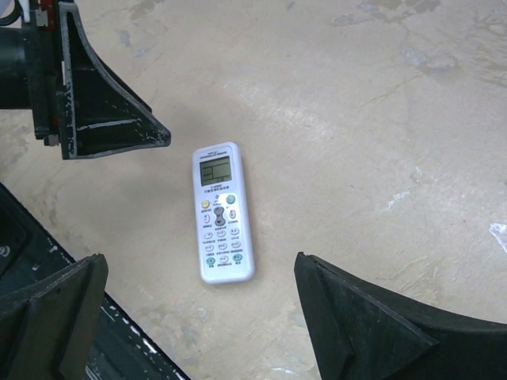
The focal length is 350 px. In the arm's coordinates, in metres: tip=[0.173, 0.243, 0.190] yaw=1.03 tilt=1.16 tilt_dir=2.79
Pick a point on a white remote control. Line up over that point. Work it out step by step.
White remote control: at (220, 206)
Where the gripper would land: (281, 279)
Offset right in the picture ≈ -0.048 m
Offset up in the picture ≈ 0.066 m
Picture right, in the arm's axes = (cos(yaw), sin(yaw)) = (cos(1.03), sin(1.03)) = (0.515, 0.857)
Picture up, in the arm's axes = (-sin(yaw), cos(yaw)) = (-0.857, 0.515)
Move = offset right × picture right + offset up × picture up = -0.048 × (0.515, 0.857) + 0.066 × (-0.857, 0.515) = (-0.081, -0.007) m
New position = tip + move = (0.173, 0.243) + (-0.081, -0.007) = (0.092, 0.236) m
Distance to move = √((-0.081)² + (-0.007)²) = 0.081 m
Lined up to begin with (within 0.02 m)? 0.081 ≥ 0.02, so no
